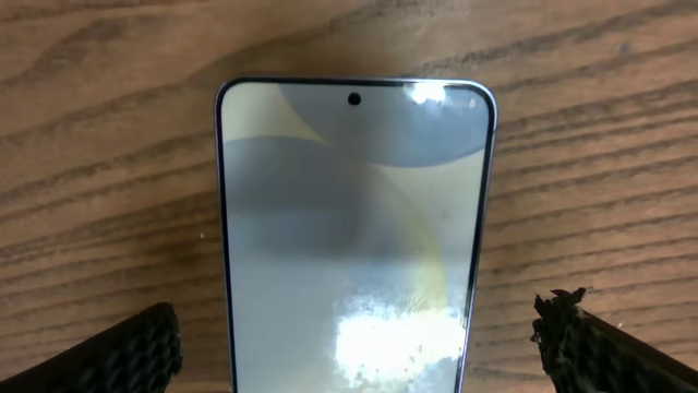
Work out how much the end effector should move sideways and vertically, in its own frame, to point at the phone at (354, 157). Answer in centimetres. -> 0.2cm right / 3.9cm up.
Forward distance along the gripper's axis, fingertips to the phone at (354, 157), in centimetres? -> 2.1cm.
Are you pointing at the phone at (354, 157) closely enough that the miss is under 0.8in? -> No.
